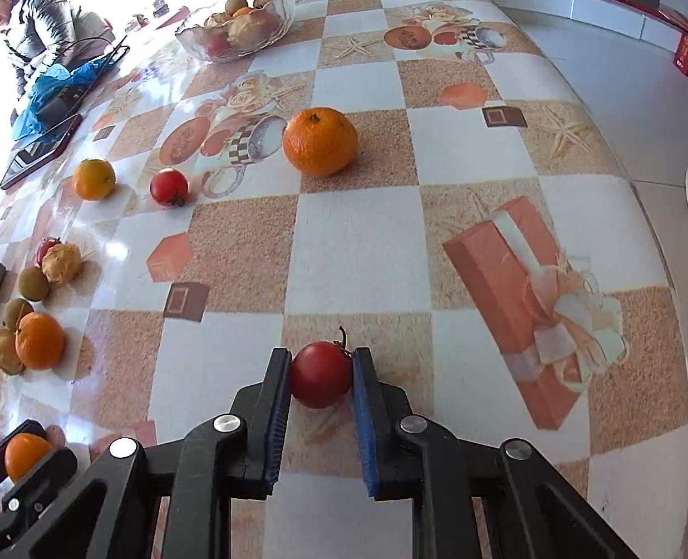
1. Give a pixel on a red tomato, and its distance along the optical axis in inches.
column 321, row 374, 4 inches
